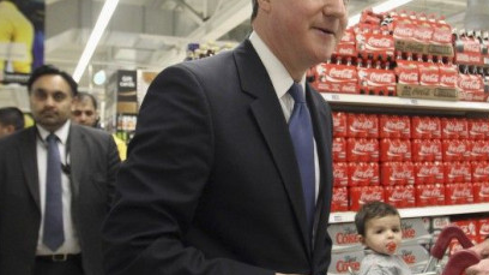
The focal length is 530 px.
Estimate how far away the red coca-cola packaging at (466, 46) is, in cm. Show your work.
Edges: (468, 32), (468, 65)
Physical size ≈ 24.2 cm
Size in pixels = 65 − 32 = 33 px
Distance from the camera = focal length × physical size / size in pixels = 530 × 24.2 / 33 = 388.7 cm
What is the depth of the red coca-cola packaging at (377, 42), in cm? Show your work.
Edges: (356, 43), (394, 43)
Physical size ≈ 24.7 cm
Size in pixels = 394 − 356 = 38 px
Distance from the camera = focal length × physical size / size in pixels = 530 × 24.7 / 38 = 344.5 cm
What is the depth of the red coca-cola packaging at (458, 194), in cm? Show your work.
Edges: (444, 192), (473, 192)
Physical size ≈ 20.1 cm
Size in pixels = 473 − 444 = 29 px
Distance from the camera = focal length × physical size / size in pixels = 530 × 20.1 / 29 = 367.3 cm
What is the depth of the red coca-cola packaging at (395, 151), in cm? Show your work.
Edges: (379, 149), (411, 149)
Physical size ≈ 21.2 cm
Size in pixels = 411 − 379 = 32 px
Distance from the camera = focal length × physical size / size in pixels = 530 × 21.2 / 32 = 351.1 cm
